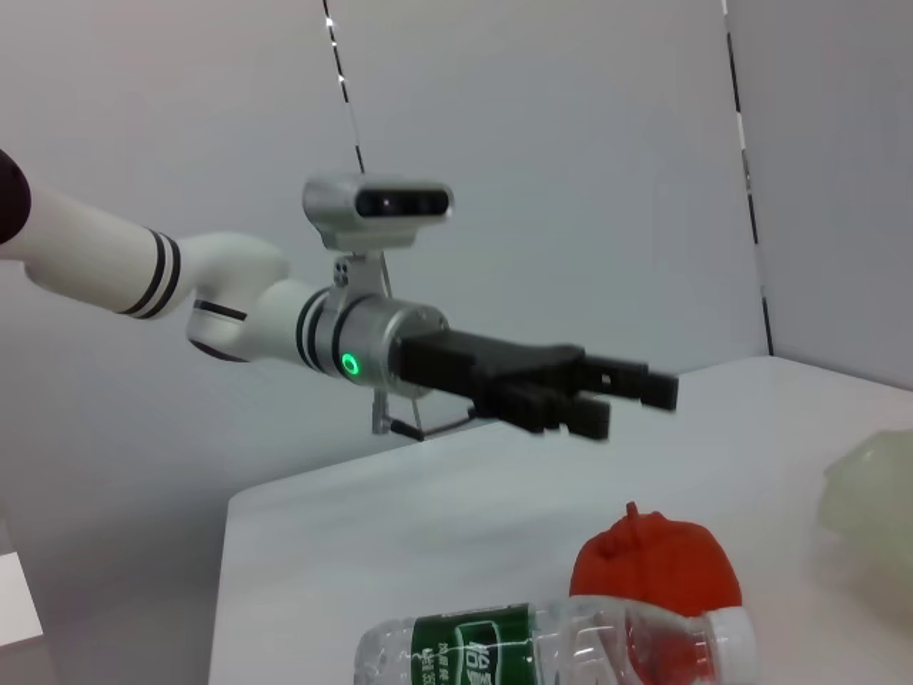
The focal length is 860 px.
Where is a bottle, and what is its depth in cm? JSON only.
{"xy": [575, 641], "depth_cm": 37.6}
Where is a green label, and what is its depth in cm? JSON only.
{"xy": [474, 648], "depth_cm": 37.5}
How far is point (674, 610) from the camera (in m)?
0.41
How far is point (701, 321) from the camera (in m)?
0.95
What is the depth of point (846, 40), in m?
0.72
